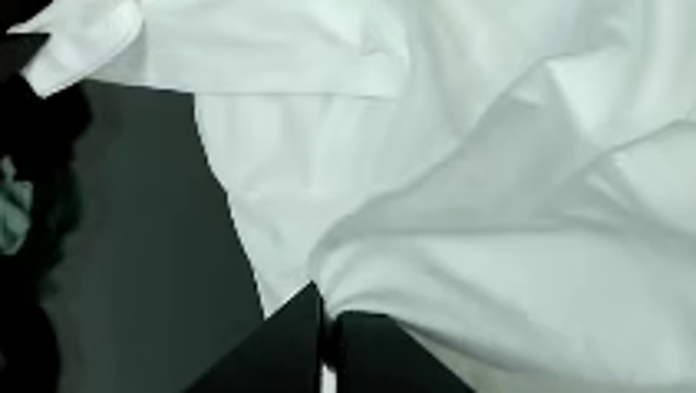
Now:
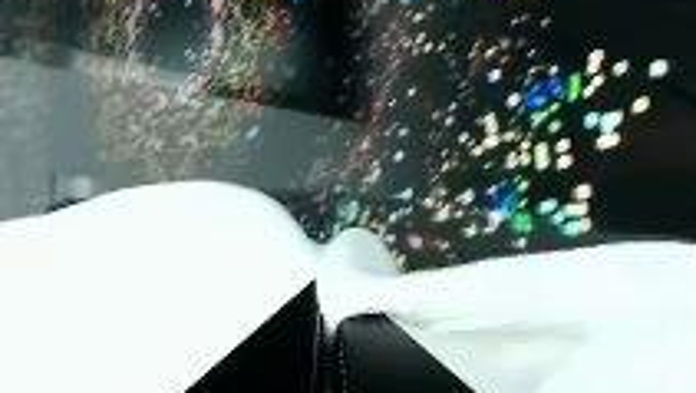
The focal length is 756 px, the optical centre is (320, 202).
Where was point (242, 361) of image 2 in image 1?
on the gripper
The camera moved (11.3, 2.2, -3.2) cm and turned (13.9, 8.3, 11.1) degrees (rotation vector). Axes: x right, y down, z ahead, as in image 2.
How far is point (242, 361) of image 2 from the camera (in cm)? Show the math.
Match in image 1: it moves with the camera, so can't triangulate
Depth ≈ 12.1 cm
